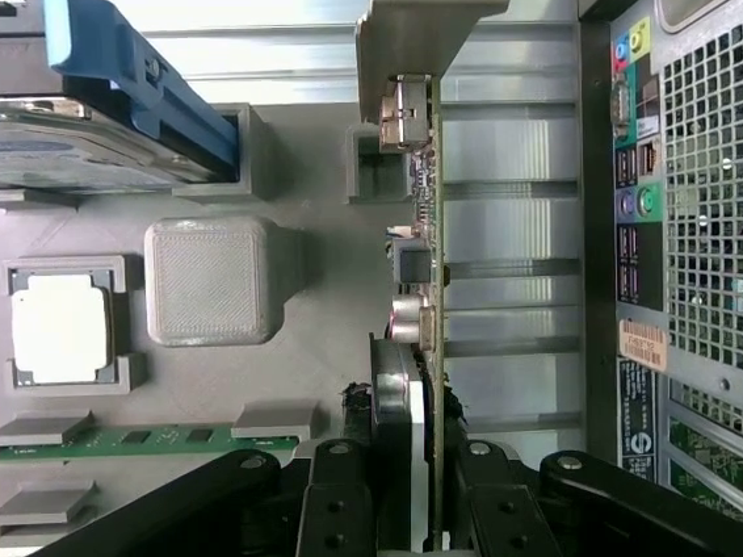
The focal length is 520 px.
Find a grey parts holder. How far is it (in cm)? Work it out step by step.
Position in the image: (223, 273)
Edge pixels: (221, 216), (225, 344)
Size in the image = √((225 − 221)² + (344 − 216)²) = 128 px
Actual size ≈ 2.9 cm
Depth = focal length × actual size ÷ size in the image = 520 × 2.9 ÷ 128 = 11.8 cm
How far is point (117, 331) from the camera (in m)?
0.25
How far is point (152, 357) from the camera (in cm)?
25.5
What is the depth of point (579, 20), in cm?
24.4
